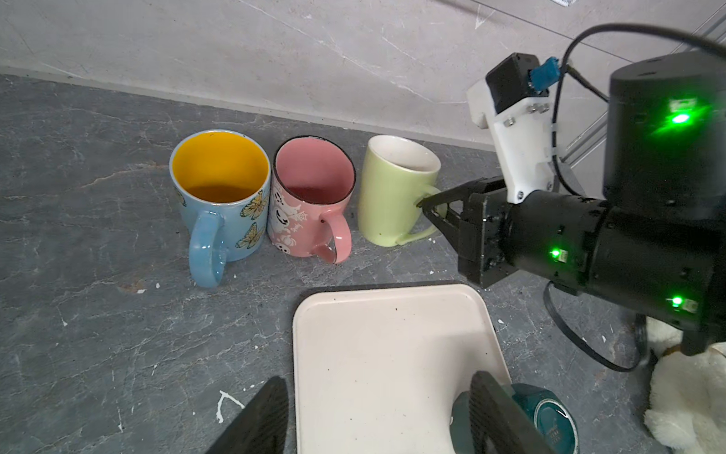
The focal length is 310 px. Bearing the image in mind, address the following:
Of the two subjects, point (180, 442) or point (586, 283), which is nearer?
point (586, 283)

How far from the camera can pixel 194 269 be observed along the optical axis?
27.9 cm

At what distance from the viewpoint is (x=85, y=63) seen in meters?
0.434

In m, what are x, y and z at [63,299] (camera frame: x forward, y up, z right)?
(0.305, -0.063, -0.279)

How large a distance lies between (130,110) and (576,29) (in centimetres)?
69.7

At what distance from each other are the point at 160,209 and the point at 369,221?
0.247 meters

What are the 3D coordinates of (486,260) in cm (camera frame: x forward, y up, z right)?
(21.1, -2.2, 8.8)

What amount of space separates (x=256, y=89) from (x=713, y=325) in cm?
55.4

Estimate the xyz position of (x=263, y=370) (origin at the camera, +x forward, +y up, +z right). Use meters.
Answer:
(0.323, -0.137, -0.100)

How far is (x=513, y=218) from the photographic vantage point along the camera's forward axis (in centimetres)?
21.0

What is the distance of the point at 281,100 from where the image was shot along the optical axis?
52.2 centimetres

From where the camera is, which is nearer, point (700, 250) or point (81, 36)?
point (700, 250)

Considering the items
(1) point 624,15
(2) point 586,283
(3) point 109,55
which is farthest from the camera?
(1) point 624,15

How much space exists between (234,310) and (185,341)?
50mm

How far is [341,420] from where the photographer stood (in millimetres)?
319

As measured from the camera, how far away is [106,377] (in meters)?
0.286

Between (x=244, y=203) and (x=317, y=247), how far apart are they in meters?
0.107

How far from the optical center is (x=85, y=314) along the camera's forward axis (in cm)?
30.4

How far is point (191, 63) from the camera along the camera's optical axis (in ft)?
1.491

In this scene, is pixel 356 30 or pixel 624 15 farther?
pixel 624 15

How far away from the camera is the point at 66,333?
293 millimetres

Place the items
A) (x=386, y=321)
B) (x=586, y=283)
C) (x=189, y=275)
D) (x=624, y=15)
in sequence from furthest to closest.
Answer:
(x=624, y=15) > (x=386, y=321) > (x=189, y=275) > (x=586, y=283)

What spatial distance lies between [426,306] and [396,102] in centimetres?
34.7
